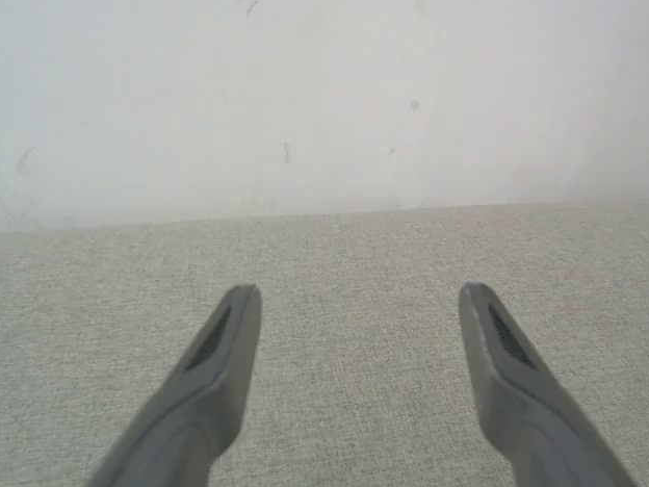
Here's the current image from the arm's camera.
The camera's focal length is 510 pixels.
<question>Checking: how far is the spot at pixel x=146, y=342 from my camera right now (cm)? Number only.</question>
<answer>25.2</answer>
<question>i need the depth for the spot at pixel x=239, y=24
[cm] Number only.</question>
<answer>43.4</answer>
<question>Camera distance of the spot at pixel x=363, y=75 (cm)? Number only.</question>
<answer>47.2</answer>
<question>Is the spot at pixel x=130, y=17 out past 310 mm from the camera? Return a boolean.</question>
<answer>True</answer>
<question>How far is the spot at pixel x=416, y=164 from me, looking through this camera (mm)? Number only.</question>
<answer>526</answer>
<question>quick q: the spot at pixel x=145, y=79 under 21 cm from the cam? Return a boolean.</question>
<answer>False</answer>
